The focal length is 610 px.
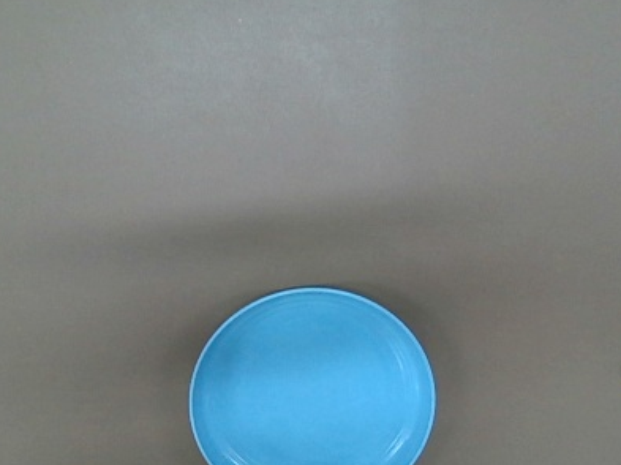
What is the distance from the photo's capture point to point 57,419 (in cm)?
49.9

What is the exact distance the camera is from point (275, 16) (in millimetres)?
453

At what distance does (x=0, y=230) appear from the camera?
1.542ft

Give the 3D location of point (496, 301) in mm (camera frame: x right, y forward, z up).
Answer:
(152, 500, -57)

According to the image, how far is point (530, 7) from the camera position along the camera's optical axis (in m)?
0.461

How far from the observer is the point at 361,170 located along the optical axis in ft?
1.561

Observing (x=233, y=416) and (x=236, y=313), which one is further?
(x=233, y=416)

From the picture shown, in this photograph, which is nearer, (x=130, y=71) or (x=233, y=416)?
(x=130, y=71)

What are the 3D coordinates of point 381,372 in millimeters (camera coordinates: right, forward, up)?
(58, 498, -115)

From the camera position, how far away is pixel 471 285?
496 mm

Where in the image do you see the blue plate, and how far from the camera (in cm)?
(315,399), 50.3 cm

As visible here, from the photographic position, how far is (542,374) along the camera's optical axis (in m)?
0.513

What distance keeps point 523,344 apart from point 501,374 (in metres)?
0.031

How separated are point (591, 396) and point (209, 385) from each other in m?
0.325

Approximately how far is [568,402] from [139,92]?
0.431m

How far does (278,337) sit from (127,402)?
140 mm

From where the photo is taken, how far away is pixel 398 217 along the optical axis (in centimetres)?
48.4
